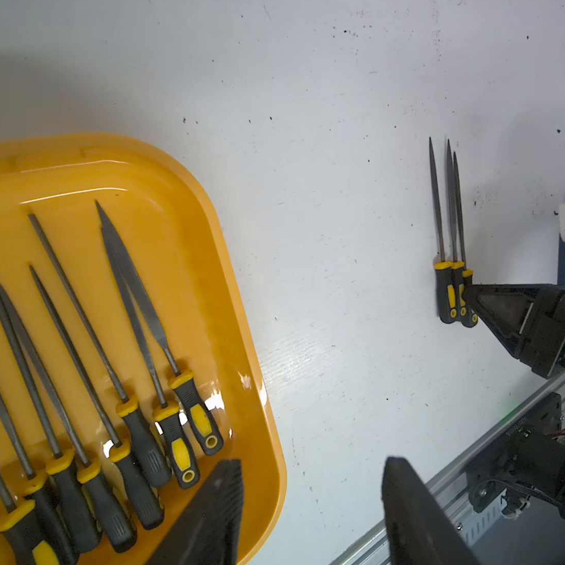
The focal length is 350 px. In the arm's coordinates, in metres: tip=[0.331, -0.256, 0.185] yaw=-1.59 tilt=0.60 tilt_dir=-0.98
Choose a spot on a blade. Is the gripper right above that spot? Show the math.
Blade: at (128, 270)
Where the gripper would land: (194, 324)
Gap right in the image ≈ -0.039 m
Gap up in the image ≈ 0.039 m
Image right, in the arm's axes = (cos(yaw), sin(yaw)) = (cos(-1.59), sin(-1.59)) = (-0.019, -1.000)
Image up, in the arm's axes = (-sin(yaw), cos(yaw)) = (1.000, -0.019)
Move = gap right * image right + gap up * image up = -0.039 * (-0.019, -1.000) + 0.039 * (1.000, -0.019) = (0.040, 0.038) m
Target = tip + move = (0.331, -0.256) + (0.040, 0.038) = (0.371, -0.218) m
Distance to move = sqrt(0.040^2 + 0.038^2) = 0.055 m
Lined up (within 0.02 m)? 0.055 >= 0.02, so no
